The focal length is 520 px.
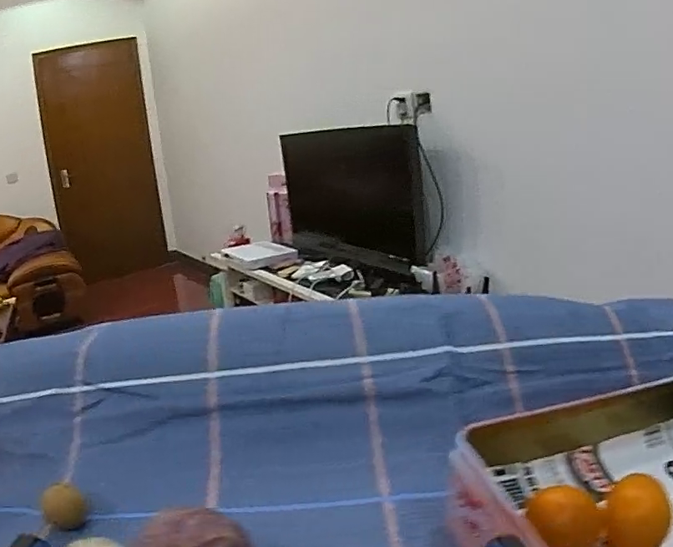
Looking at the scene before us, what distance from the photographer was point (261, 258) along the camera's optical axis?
210.1 cm

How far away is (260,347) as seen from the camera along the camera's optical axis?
304 mm

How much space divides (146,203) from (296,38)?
2.521 metres

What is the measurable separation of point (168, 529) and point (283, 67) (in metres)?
2.407

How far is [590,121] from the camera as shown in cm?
114.6

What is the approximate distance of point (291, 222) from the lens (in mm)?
2189

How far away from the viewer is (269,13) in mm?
2283

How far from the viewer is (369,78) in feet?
5.986

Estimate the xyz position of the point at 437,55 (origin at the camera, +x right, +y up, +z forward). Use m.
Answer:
(0.336, 0.710, 1.523)

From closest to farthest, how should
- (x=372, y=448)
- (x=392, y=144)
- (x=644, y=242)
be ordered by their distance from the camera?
(x=372, y=448)
(x=644, y=242)
(x=392, y=144)

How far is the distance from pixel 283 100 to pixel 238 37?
0.592 metres

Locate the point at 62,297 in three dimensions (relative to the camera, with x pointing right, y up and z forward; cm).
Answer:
(-168.5, -8.8, 285.7)

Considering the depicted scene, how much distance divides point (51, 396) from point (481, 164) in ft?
4.633

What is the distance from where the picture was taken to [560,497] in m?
0.187

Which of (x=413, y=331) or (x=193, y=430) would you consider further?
(x=413, y=331)

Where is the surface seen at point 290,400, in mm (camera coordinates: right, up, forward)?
(-26, -72, 284)

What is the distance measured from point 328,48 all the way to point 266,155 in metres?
0.790

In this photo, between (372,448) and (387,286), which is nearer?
(372,448)

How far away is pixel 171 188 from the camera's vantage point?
4.143 metres

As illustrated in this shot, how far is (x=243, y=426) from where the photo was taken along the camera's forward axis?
276 mm

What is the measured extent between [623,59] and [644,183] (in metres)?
0.301

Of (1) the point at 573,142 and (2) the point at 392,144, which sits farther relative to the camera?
(2) the point at 392,144

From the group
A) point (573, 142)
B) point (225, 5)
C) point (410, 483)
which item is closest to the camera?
point (410, 483)
